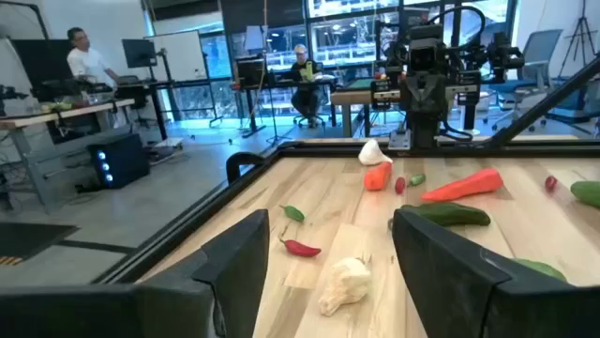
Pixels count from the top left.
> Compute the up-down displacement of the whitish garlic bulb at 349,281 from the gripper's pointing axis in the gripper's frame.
Down 15.2 centimetres.
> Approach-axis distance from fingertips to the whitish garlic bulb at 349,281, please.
15.4 centimetres.
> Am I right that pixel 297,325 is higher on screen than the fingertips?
No.
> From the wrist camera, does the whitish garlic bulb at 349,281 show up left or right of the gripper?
Right.
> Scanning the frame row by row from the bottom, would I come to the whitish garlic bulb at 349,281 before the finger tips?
Yes.
